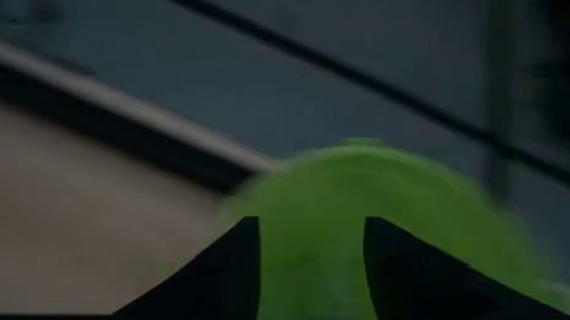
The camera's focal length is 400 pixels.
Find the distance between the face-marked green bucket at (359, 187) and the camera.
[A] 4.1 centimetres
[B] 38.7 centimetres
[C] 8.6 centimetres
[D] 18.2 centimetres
D
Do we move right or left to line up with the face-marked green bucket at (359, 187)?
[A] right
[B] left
A
